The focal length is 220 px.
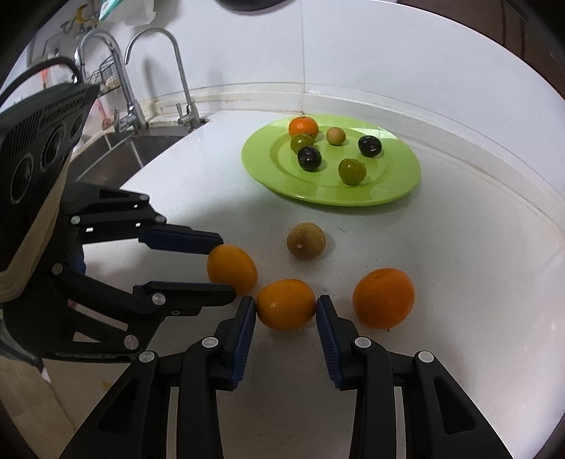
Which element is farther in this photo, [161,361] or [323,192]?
[323,192]

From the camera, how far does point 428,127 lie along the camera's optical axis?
0.266 m

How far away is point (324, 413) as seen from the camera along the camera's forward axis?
0.331 feet

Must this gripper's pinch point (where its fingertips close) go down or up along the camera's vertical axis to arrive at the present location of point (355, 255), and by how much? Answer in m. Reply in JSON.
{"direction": "up", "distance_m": 0.026}

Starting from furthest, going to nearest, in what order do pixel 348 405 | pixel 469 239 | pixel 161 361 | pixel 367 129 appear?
pixel 367 129
pixel 469 239
pixel 348 405
pixel 161 361

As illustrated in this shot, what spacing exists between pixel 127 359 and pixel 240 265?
89 millimetres

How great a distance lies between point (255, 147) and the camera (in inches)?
10.06

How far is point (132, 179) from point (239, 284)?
28.7cm

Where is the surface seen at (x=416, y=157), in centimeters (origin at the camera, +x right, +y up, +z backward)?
(16.5, 10.7, -22.5)

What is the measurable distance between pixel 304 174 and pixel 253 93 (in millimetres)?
287

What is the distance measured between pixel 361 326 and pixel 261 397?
0.264 feet

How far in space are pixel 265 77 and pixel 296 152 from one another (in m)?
0.245

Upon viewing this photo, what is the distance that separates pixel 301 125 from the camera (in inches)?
10.14

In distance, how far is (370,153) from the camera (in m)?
0.241

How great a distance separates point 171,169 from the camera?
273mm

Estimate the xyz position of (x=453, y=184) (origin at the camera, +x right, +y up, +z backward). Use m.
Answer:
(0.231, 0.080, -0.227)

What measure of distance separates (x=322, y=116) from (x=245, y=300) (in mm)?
312

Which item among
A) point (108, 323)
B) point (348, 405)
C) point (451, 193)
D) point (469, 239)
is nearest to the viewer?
point (348, 405)

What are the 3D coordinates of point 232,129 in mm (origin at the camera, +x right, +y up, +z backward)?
(-95, 202, -343)

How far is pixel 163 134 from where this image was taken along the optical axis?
424mm

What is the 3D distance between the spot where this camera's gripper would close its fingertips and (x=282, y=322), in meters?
0.019

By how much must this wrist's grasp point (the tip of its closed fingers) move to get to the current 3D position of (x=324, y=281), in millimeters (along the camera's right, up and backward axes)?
(28, 7, -28)

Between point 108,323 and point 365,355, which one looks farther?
point 108,323

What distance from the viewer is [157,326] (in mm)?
87

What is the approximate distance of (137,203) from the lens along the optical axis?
12.8 centimetres

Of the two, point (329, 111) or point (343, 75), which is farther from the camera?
point (329, 111)

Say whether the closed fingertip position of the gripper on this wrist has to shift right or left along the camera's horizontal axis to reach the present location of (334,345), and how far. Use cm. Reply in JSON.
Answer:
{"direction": "right", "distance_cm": 1.8}
